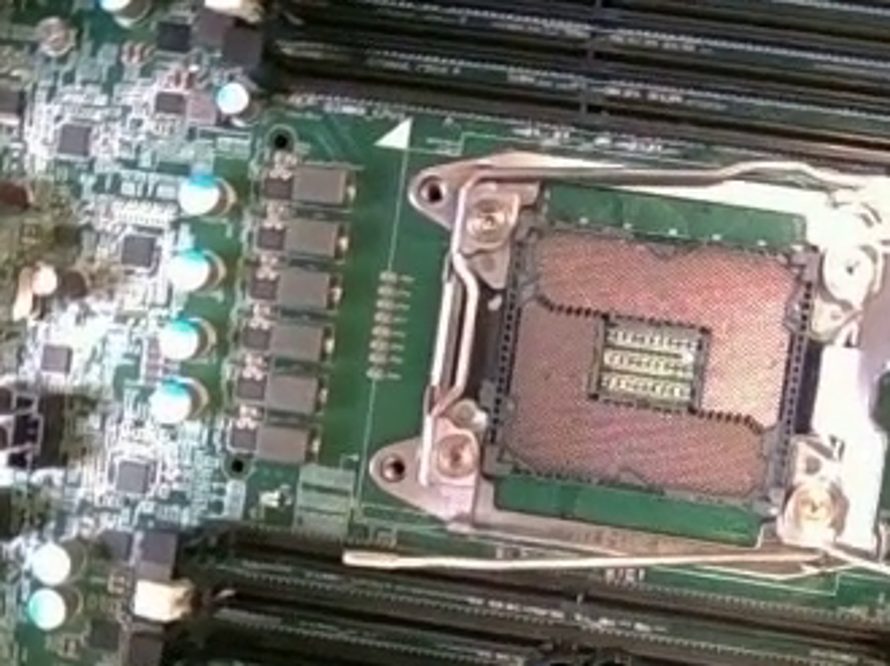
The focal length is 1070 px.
> Test: the empty processor socket seen at (643, 368) width greater than 0.03 m? (yes/no)
yes
